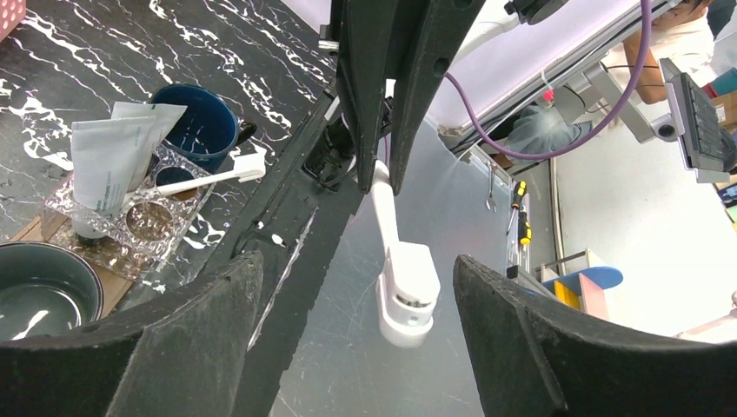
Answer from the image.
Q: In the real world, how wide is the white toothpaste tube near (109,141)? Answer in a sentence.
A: The real width of the white toothpaste tube near (109,141) is roughly 4.6 centimeters.
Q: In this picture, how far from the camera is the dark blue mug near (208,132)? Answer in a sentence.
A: From the viewpoint of this photo, the dark blue mug near (208,132) is 44.2 centimeters away.
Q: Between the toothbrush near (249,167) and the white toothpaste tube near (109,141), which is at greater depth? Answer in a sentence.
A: As for the toothbrush near (249,167) and the white toothpaste tube near (109,141), the farther away is the toothbrush.
